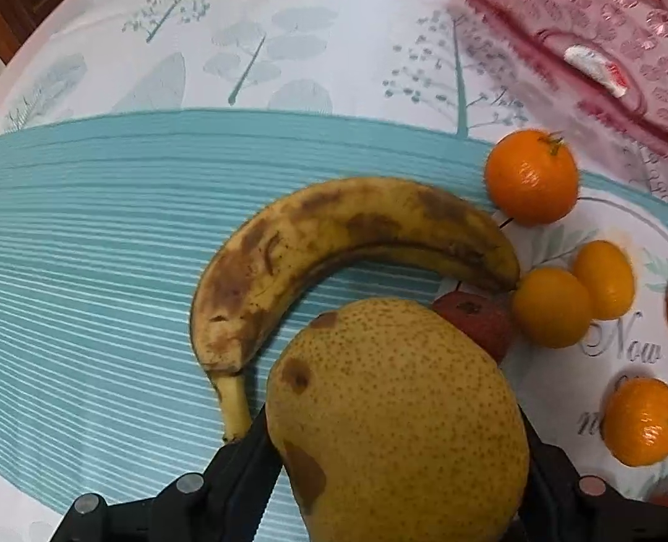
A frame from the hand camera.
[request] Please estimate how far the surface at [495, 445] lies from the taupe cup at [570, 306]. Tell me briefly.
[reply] No taupe cup in view, so I can't say.
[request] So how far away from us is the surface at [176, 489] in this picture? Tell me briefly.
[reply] Relative to the camera, the surface at [176, 489] sits at a depth of 6.9 centimetres.
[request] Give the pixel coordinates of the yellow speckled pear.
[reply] [398, 443]
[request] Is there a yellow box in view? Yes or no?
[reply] No.
